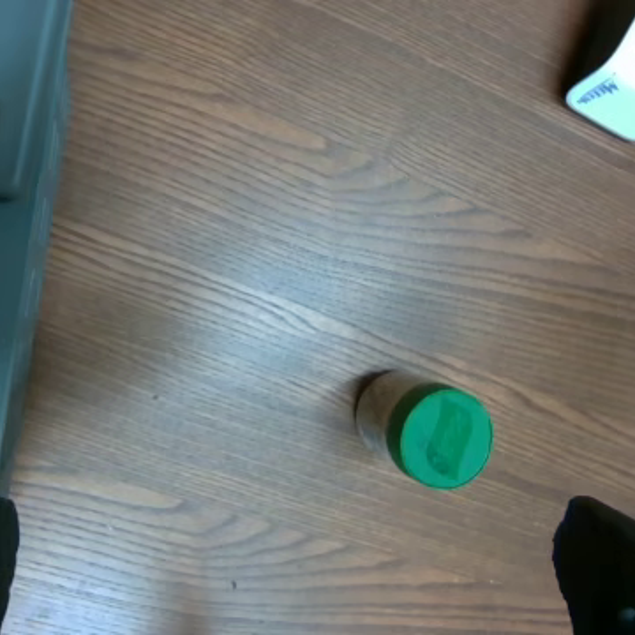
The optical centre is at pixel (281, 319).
xyz of the green-lidded jar relative to the camera, in cm, axes x right, y down, z forward. (9.1, 6.7, 36.1)
